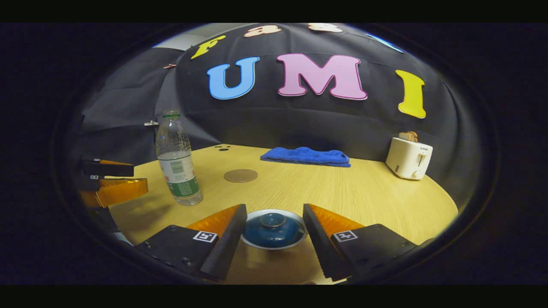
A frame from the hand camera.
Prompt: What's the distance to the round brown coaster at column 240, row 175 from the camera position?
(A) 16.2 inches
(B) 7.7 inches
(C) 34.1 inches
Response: (A)

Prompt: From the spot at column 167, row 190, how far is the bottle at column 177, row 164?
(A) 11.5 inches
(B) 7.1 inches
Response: (B)

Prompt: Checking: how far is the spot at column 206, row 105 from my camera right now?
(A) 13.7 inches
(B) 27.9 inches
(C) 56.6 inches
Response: (B)

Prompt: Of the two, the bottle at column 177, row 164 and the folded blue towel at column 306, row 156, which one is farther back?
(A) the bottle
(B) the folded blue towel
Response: (B)

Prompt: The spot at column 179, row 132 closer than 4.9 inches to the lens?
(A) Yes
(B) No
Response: (B)

